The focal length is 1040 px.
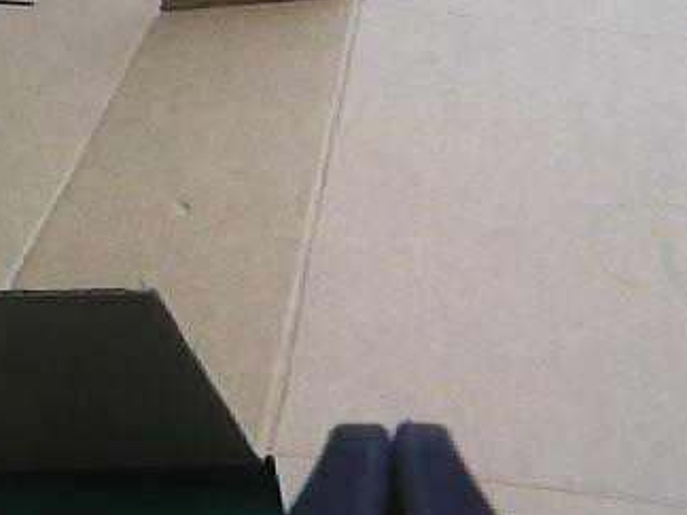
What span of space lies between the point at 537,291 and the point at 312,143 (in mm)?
117

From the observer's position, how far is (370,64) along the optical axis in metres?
0.463

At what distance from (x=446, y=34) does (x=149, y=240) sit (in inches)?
7.47

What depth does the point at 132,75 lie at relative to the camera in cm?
45.7

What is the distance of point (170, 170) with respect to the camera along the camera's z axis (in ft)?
1.318

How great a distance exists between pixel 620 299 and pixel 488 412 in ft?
0.225

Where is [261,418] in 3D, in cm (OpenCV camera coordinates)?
(-2.3, 4.6, 30.5)

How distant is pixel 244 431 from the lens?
30.0 centimetres

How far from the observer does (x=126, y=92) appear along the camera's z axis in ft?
1.465

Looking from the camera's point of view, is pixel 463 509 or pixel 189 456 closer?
pixel 463 509

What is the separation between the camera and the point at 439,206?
383 millimetres

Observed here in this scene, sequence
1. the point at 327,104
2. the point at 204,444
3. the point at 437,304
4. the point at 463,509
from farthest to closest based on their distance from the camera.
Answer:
the point at 327,104
the point at 437,304
the point at 204,444
the point at 463,509

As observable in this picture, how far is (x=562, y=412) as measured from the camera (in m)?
0.306

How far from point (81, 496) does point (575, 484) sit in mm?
133

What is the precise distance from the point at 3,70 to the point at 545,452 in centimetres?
29.5

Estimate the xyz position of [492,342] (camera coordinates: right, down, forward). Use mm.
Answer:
(47, 27, 329)

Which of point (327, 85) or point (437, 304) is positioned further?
point (327, 85)

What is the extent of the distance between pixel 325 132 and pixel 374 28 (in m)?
0.091

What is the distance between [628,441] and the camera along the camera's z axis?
298mm

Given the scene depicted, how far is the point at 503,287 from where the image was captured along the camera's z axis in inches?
13.72

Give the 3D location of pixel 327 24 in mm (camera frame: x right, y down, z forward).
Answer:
(-8, -111, 493)

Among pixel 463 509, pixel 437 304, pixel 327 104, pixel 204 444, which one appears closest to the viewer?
pixel 463 509

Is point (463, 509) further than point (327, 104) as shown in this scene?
No
